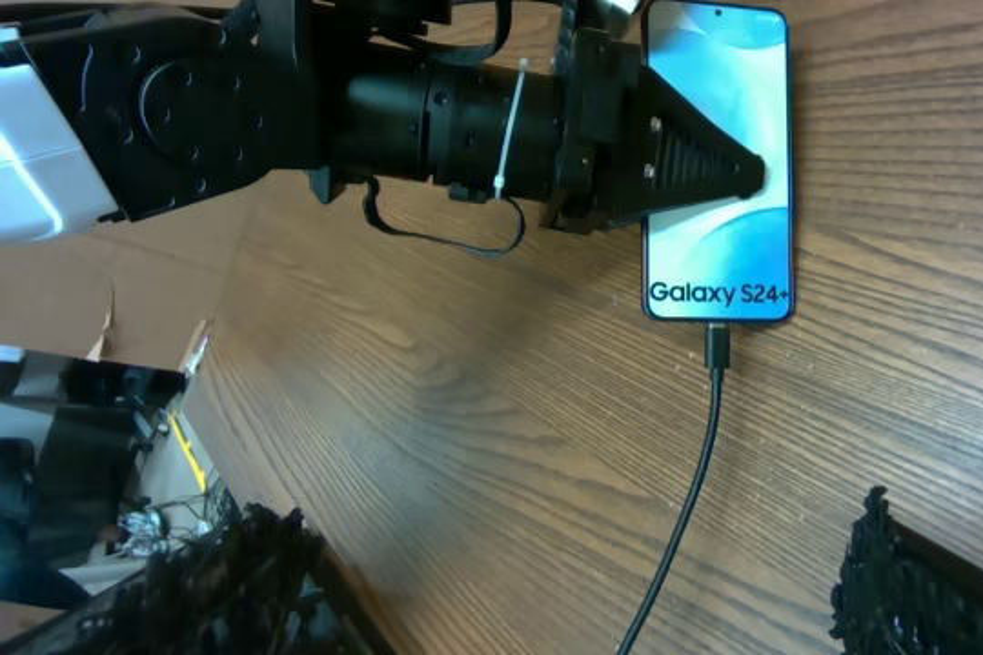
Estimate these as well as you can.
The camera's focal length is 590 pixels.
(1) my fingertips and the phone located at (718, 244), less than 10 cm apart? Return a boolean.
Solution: false
